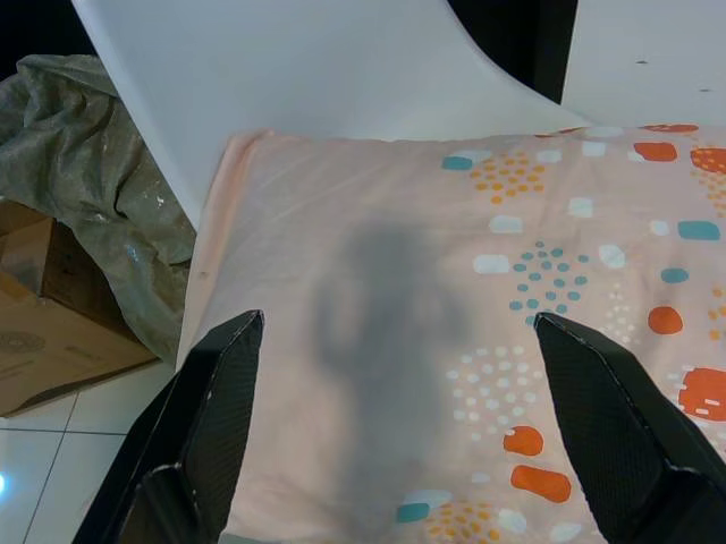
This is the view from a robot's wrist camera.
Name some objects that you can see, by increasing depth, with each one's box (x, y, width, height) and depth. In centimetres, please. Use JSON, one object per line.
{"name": "grey-green plastic tarp", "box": [0, 56, 195, 307], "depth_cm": 56.2}
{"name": "cardboard box", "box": [0, 199, 154, 216], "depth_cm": 83.7}

